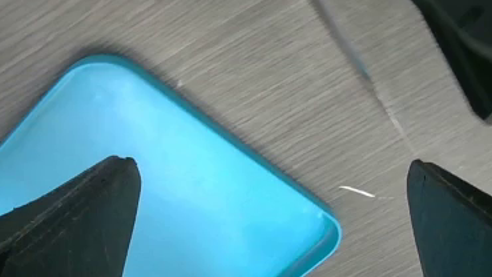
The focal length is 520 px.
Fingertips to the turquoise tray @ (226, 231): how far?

Around 172 millimetres, I'd say.

